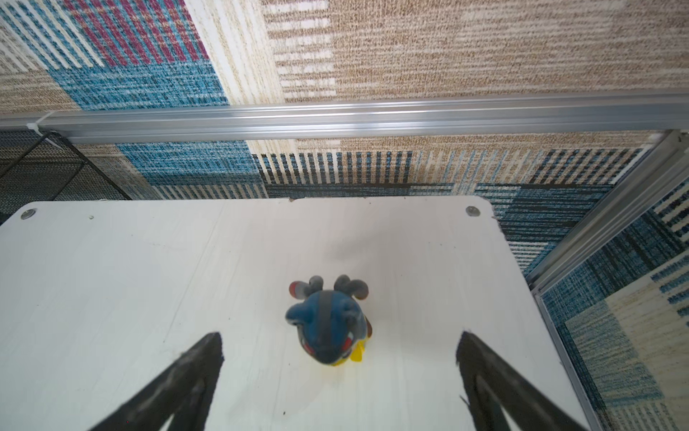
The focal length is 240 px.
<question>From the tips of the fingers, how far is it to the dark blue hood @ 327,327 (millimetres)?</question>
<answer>Close to 19 millimetres.</answer>
